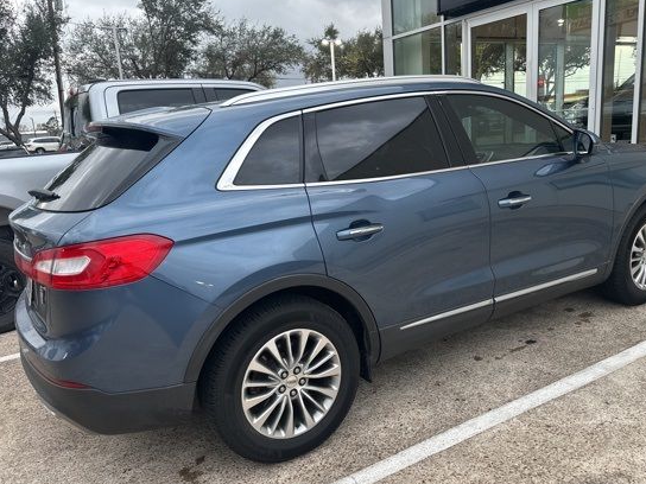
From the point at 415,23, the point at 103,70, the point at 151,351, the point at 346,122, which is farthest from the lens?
the point at 103,70

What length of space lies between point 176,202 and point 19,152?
12.1ft

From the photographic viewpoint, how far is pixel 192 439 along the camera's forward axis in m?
3.08

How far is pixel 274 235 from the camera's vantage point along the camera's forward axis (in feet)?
8.52

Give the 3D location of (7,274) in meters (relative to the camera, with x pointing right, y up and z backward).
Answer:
(-2.64, -0.27, -4.93)

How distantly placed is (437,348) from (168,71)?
94.8 feet

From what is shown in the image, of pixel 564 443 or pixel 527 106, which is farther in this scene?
pixel 527 106

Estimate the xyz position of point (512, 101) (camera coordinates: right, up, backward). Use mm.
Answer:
(1211, 899, -3701)

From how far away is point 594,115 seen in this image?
27.8 feet

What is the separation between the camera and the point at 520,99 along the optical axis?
3.75m

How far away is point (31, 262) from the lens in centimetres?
258

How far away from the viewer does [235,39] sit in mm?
32195

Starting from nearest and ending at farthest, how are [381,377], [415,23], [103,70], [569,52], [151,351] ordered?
1. [151,351]
2. [381,377]
3. [569,52]
4. [415,23]
5. [103,70]

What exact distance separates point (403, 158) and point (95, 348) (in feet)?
5.83

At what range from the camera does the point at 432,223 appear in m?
3.05

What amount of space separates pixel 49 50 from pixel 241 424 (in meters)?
24.6

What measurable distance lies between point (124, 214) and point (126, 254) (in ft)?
0.60

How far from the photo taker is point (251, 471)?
2.75 m

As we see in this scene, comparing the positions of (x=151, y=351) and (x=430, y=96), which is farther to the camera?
(x=430, y=96)

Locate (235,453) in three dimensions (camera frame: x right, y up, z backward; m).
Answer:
(-0.43, -1.04, -2.83)

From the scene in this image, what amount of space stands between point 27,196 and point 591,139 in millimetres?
4319

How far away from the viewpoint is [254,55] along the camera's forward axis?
111ft

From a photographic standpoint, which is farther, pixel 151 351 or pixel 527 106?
pixel 527 106
